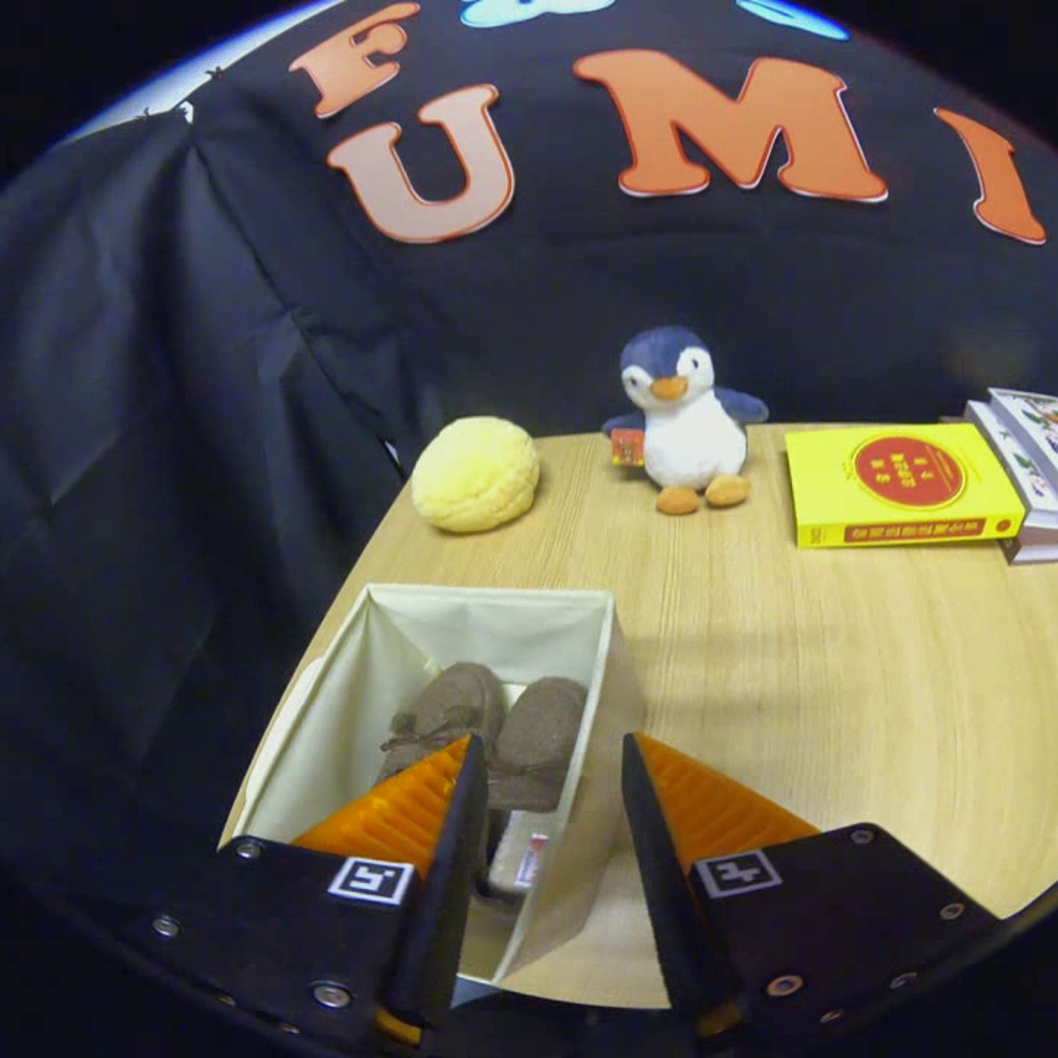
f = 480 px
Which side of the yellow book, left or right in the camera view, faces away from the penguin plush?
right
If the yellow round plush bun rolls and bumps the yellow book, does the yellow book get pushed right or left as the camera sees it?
right
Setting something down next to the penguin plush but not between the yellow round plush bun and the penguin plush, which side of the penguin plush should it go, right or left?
right
